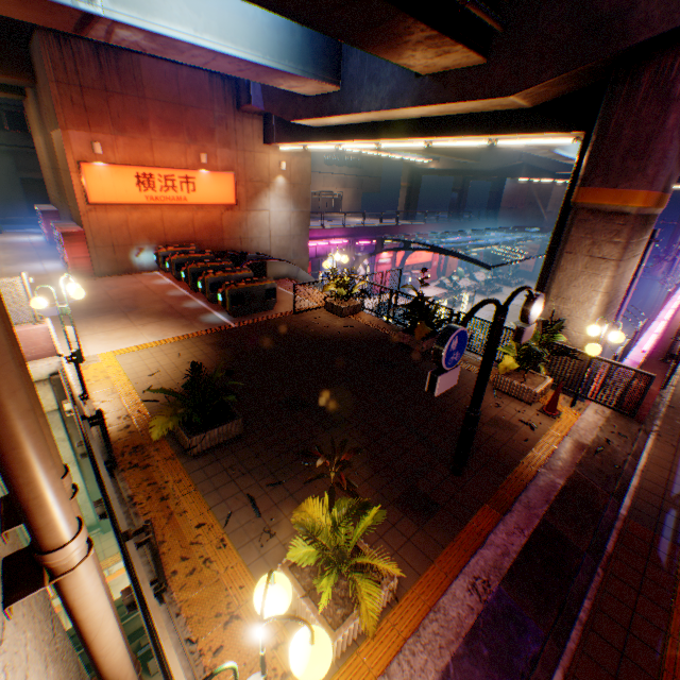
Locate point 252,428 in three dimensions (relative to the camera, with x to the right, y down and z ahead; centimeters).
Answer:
(-179, 182, 696)

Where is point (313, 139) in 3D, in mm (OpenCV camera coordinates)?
(-1199, -9223, 15656)

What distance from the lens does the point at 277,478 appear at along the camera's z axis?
230 inches

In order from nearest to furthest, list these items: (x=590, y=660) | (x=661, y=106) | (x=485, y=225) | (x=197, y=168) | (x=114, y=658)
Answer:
1. (x=114, y=658)
2. (x=590, y=660)
3. (x=661, y=106)
4. (x=197, y=168)
5. (x=485, y=225)

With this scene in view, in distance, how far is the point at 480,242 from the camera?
28922 mm

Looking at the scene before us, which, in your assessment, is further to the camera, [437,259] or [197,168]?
[437,259]

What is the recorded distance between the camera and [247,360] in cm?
948

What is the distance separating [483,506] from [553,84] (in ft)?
30.7

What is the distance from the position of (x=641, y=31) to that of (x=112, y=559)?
18347 millimetres

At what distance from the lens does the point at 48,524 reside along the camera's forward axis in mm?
1800

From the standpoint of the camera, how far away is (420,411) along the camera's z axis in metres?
7.86

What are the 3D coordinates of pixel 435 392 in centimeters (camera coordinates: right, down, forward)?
(118, 65, 422)

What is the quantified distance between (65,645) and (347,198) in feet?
193

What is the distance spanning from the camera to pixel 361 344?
35.7 ft

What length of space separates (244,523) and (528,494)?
470 cm

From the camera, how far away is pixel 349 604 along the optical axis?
3814 millimetres

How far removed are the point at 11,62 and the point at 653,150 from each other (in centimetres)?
2248

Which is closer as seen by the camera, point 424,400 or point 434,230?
point 424,400

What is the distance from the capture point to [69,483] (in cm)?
234

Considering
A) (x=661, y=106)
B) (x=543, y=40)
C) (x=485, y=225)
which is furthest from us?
(x=485, y=225)

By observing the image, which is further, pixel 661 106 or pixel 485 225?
pixel 485 225

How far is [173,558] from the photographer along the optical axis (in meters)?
4.53

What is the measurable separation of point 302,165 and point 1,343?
21871 millimetres
